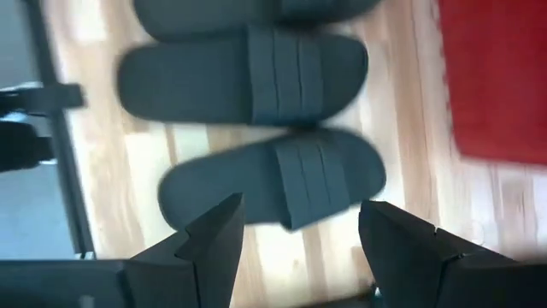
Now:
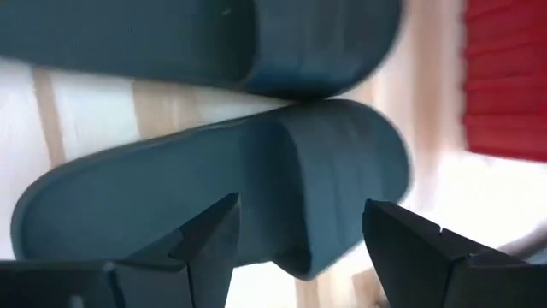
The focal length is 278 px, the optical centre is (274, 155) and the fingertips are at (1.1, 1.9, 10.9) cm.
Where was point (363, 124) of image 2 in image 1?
[336, 142]
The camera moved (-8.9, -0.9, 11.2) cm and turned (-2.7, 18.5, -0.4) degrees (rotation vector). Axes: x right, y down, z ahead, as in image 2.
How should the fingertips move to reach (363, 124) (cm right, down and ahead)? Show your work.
In image 1: (336, 142)
Lens distortion: small
Without the rotation = (336, 142) rotated by (2.7, -18.5, 0.4) degrees = (245, 129)
Shift in x = 245 - 363 = -118 px
Pixels from centre = 245 - 274 = -29 px
Depth = (focal length * move right - pixels from centre * move ahead) / shift = (278 * (-8.9) - (-29) * 11.2) / (-118) = (-2474.2 - (-324.8)) / (-118) = -2149.4 / (-118) = 18.2 cm
Right of the camera = (x - centre x) * depth / focal length = (363 - 274) * 18.2 / 278 = 5.8 cm
Down from the camera = (y - centre y) * depth / focal length = (124 - 155) * 18.2 / 278 = -2.0 cm
From the fingertips = (right, down, depth) - fingertips = (5.8, -2.0, 18.2) - (1.1, 1.9, 10.9) = (4.7, -3.9, 7.3) cm
Between the fingers? no
